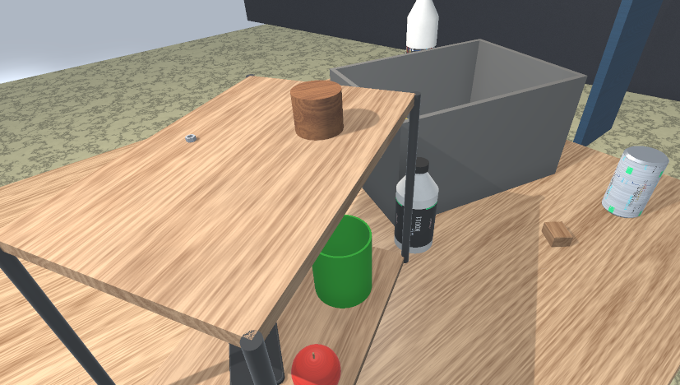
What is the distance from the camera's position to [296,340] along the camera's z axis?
1.778 feet

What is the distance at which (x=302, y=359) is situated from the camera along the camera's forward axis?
1.516ft

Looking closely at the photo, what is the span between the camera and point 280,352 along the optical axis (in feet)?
1.711

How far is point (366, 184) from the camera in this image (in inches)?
32.39

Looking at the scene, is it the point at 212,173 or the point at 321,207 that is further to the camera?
the point at 212,173

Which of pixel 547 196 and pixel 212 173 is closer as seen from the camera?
pixel 212 173

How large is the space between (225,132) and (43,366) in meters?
0.443

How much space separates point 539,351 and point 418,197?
0.886 feet

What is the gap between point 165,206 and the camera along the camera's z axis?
327 mm

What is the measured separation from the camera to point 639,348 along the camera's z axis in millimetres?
523

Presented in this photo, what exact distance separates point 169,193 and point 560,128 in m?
0.747

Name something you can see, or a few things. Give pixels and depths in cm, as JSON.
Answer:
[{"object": "cylinder", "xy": [317, 109], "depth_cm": 38.6}, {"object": "can", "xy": [634, 181], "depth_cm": 68.4}, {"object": "block", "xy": [557, 234], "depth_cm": 67.2}, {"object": "mug", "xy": [348, 271], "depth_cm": 53.6}]

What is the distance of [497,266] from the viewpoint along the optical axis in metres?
0.652

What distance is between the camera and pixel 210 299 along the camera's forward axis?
245 millimetres

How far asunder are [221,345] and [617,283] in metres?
0.611

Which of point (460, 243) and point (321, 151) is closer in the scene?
point (321, 151)

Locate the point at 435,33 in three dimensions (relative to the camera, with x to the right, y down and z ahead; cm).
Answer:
(27.3, -45.6, 111.1)

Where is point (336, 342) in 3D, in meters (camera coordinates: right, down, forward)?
(-0.005, 0.208, 0.537)
